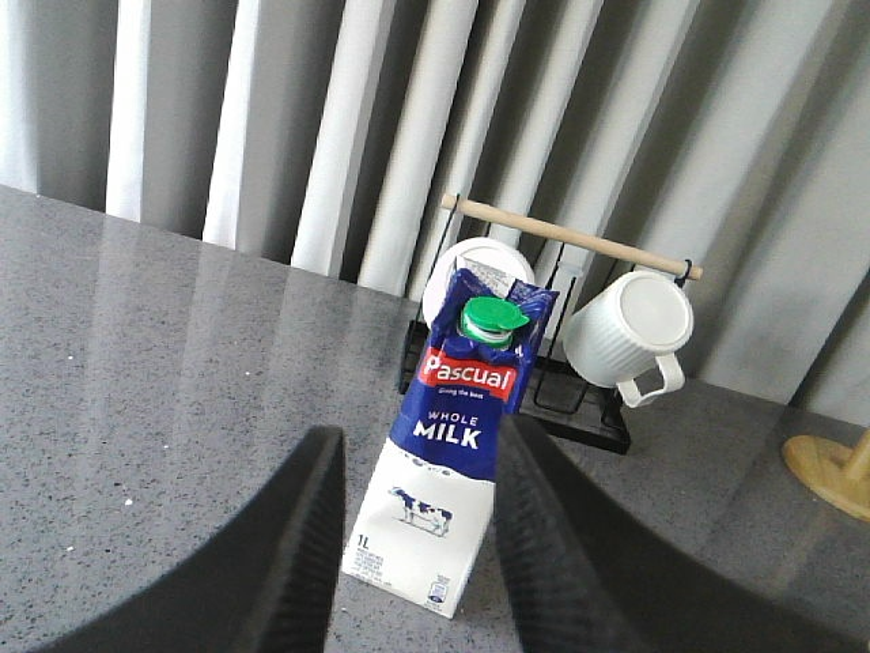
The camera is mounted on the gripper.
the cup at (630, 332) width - 117 mm
